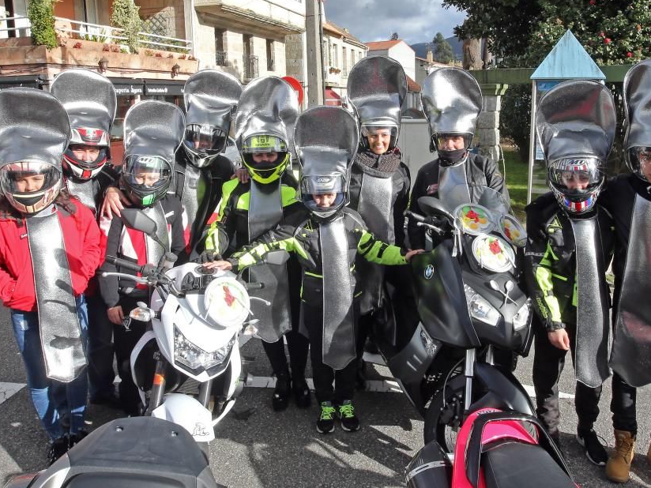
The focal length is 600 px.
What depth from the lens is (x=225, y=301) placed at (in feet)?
8.97

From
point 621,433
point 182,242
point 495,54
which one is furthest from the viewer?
point 495,54

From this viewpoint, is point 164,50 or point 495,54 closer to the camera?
point 495,54

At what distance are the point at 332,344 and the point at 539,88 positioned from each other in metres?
5.96

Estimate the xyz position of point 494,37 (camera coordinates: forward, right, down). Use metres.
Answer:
(12.33, 3.50, -4.29)

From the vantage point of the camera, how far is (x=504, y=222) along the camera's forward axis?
115 inches

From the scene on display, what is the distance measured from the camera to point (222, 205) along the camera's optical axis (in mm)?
3877

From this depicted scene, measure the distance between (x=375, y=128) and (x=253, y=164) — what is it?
899mm

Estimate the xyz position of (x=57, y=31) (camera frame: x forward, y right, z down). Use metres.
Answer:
(14.39, -6.38, -5.05)

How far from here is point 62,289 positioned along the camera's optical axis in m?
3.16

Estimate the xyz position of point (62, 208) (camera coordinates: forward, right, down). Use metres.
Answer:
(3.23, -1.40, -0.19)

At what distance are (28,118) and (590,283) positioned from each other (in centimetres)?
312

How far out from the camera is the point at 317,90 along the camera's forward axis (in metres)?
9.39

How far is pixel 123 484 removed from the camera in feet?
5.67

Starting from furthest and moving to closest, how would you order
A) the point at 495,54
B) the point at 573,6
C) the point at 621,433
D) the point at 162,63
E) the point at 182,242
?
the point at 162,63
the point at 495,54
the point at 573,6
the point at 182,242
the point at 621,433

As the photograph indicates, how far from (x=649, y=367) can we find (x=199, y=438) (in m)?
2.22

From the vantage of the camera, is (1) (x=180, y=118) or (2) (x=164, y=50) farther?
(2) (x=164, y=50)

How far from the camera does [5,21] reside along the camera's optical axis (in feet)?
51.7

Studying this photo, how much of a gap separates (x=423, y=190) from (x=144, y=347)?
2045 millimetres

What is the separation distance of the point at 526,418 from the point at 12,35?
17.5 m

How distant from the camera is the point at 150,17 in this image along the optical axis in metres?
21.7

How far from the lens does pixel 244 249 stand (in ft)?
11.4

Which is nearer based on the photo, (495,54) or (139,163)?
(139,163)
